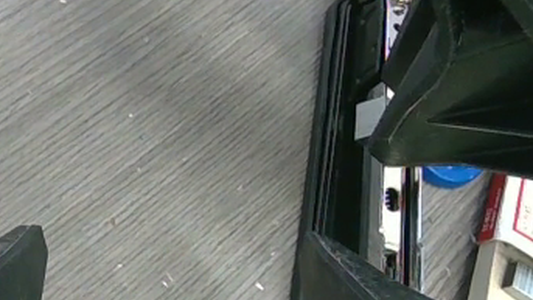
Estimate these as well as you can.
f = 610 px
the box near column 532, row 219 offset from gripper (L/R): Right by 14.0 centimetres.
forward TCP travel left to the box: 5.4 centimetres.
